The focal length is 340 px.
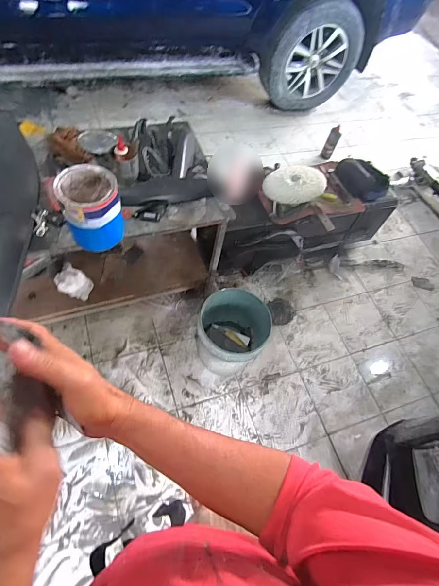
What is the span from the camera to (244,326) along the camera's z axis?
163.2 centimetres

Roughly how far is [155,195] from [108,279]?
0.59m

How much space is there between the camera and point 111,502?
128.9 cm

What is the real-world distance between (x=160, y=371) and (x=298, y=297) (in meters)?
0.90

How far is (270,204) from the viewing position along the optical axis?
1.66 meters

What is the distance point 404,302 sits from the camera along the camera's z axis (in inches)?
83.91

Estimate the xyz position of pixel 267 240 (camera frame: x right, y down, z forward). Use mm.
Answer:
(248, -268, 1730)

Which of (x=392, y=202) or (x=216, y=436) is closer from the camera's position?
(x=216, y=436)

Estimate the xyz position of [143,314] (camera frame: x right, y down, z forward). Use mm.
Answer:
(-382, 109, 1708)

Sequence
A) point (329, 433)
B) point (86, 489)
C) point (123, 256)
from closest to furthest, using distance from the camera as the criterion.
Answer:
point (86, 489), point (329, 433), point (123, 256)

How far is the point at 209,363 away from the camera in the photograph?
1.60 meters

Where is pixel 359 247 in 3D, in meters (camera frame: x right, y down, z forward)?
(0.983, -0.323, 2.376)

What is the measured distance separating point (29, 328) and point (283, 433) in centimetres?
139.4

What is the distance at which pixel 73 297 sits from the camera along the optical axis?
60.28 inches

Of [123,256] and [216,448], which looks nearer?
[216,448]

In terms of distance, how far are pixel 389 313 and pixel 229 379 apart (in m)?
1.11

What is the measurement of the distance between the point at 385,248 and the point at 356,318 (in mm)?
754

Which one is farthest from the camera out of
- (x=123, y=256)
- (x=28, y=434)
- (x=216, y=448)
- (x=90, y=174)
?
(x=123, y=256)

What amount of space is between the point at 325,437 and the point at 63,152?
64.53 inches

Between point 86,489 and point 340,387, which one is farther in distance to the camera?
point 340,387

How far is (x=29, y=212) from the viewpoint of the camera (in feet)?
3.71

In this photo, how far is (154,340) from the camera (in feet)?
5.31

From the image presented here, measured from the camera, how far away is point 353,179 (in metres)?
2.00
